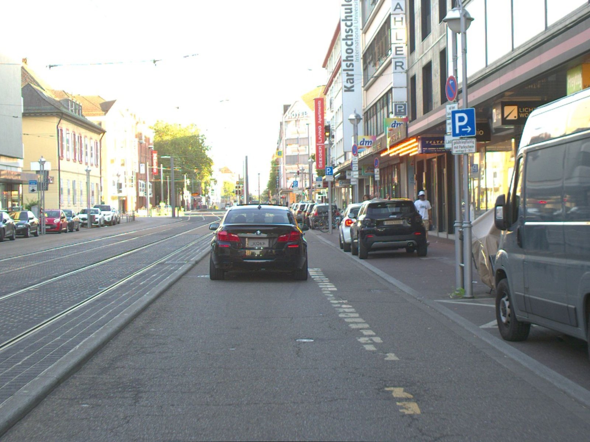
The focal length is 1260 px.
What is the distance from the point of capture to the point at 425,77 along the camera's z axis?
53410 mm

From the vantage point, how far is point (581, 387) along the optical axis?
33.2ft

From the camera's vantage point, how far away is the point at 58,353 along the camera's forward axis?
12.0 metres

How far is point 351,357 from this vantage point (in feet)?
40.1

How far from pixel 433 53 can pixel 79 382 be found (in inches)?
1559

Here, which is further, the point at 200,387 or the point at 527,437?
the point at 200,387

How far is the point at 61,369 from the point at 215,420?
236cm

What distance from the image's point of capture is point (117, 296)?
62.8 feet

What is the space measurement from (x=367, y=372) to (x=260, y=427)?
9.97 feet

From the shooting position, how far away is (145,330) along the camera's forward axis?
14931 mm

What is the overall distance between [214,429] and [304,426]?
61 centimetres

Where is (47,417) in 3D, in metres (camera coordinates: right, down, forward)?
(-1.74, 1.37, 8.86)

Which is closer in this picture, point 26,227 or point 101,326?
point 101,326

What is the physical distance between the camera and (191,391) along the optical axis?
33.0ft

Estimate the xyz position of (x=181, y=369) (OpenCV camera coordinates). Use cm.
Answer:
(-103, 135, 1153)

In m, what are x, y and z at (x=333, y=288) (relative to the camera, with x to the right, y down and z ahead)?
(0.67, 1.16, 21.97)

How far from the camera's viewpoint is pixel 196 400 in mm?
9735

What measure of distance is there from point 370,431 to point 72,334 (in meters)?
6.32

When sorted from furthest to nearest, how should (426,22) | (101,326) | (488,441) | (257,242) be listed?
(426,22) > (257,242) > (101,326) > (488,441)

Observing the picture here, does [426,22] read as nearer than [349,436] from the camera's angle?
No

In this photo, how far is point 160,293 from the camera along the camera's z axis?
1969cm

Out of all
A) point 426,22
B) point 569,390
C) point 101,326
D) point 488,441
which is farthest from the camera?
point 426,22

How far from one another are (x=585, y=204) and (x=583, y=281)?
69cm
